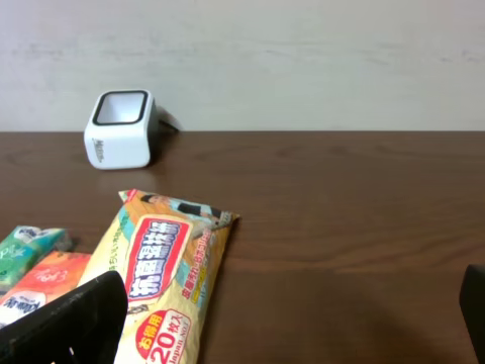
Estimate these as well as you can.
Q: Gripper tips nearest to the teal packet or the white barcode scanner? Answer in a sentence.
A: Closest is the teal packet.
